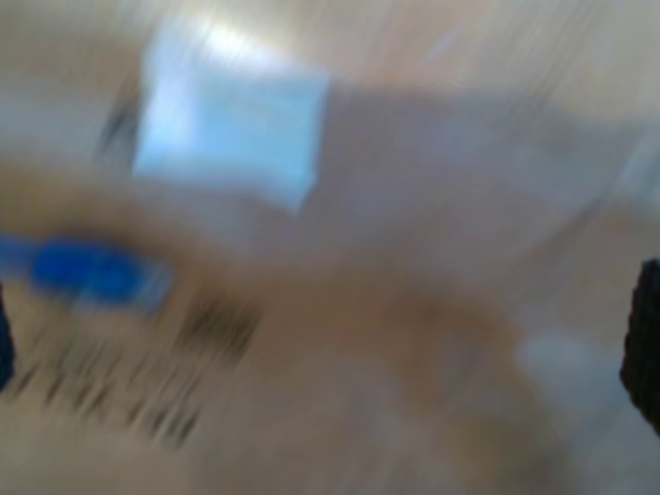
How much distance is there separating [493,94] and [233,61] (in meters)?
0.118

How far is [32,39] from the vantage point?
0.268 metres

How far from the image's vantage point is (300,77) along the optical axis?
0.280m

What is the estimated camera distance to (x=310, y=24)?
0.275m

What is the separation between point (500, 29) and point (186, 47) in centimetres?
13.9

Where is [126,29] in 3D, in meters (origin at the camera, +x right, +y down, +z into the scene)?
(-0.090, -0.092, 0.270)

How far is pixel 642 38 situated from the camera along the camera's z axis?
0.288 m

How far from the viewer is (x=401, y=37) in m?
0.280

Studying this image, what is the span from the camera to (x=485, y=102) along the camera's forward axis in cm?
28.9

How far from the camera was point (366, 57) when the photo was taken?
280 millimetres

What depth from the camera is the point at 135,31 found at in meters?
0.271

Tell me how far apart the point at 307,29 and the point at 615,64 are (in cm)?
14.1

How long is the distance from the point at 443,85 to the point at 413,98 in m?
0.015

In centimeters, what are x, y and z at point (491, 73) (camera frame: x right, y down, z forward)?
(7.0, -7.8, 28.6)

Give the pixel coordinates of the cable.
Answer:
(87, 271)
